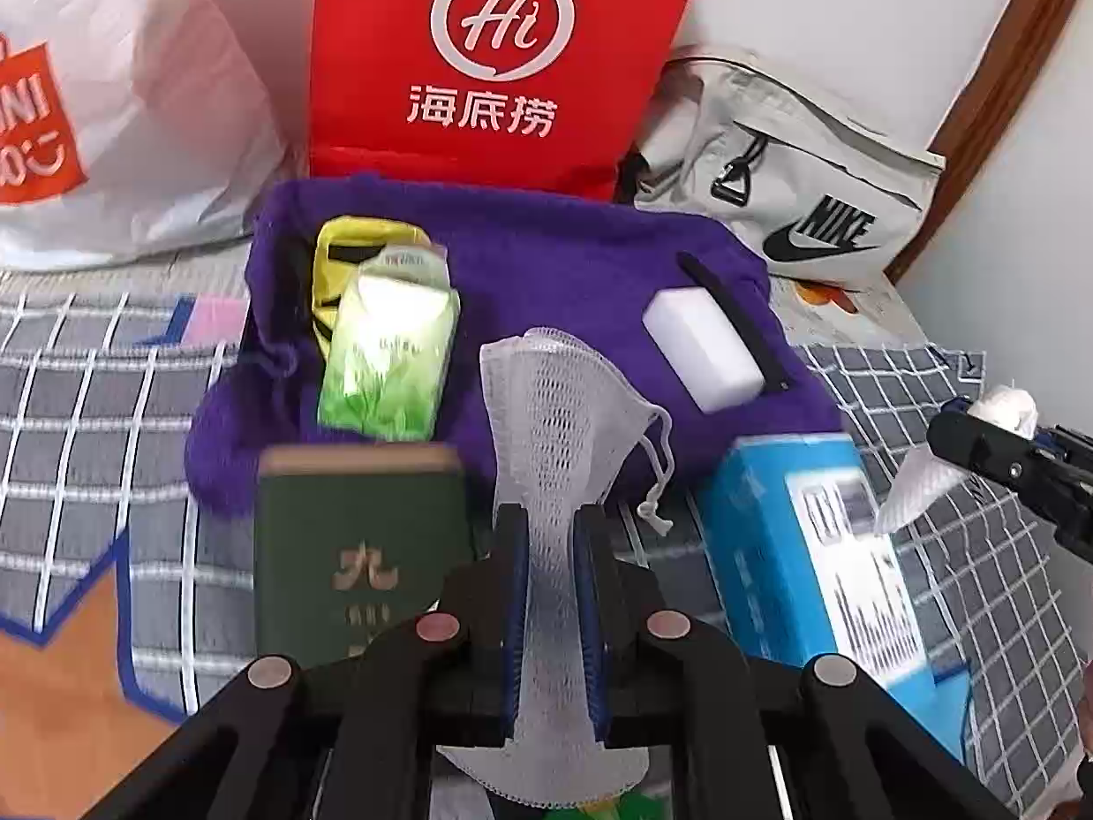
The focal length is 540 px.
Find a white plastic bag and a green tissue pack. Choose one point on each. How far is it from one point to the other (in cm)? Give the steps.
White plastic bag: pixel (156, 162), depth: about 21.9 cm
Green tissue pack: pixel (396, 317), depth: about 24.0 cm
Difference across the image: about 16.8 cm
Depth difference = 24.0 - 21.9 = 2.1 cm
Distance = sqrt(difference across the image^2 + depth difference^2) = sqrt(16.8^2 + 2.1^2) = 16.9 cm
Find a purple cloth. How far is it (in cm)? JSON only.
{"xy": [583, 269], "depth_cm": 37.6}
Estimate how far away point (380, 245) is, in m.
0.31
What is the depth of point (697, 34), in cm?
40.4
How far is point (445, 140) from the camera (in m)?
0.33
